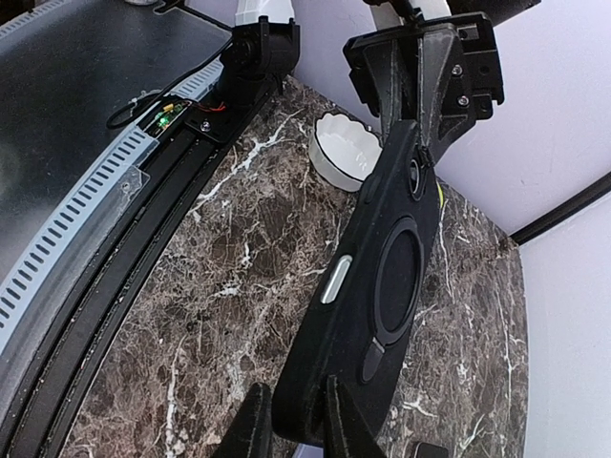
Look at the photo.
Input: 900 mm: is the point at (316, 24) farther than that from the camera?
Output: No.
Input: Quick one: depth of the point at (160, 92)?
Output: 41.7 cm.
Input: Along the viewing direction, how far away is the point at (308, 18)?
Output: 52.8 cm.
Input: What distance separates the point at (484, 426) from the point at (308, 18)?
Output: 78.1 cm.
